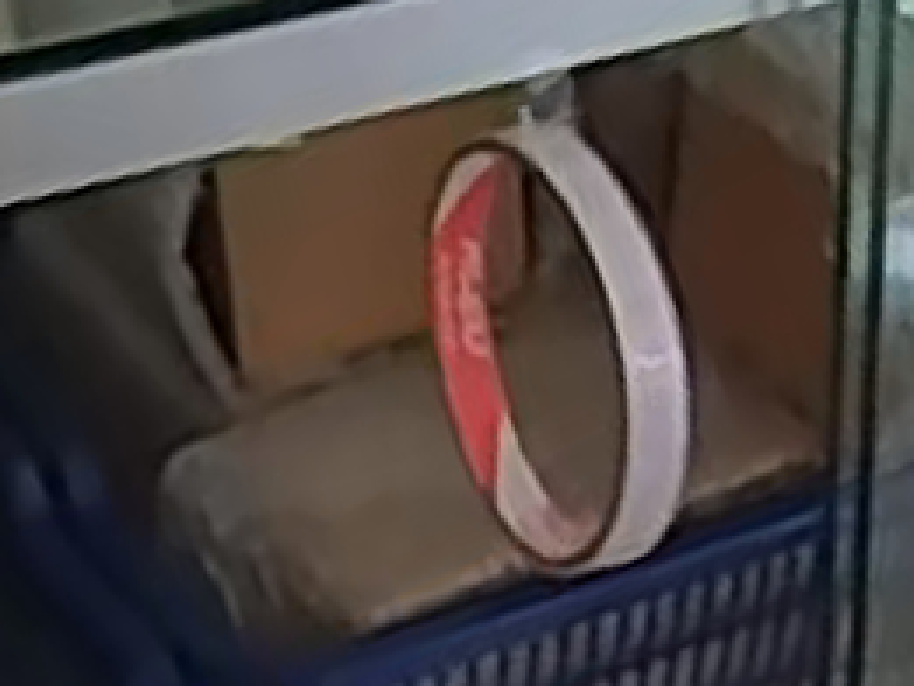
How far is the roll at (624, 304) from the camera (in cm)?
48.4
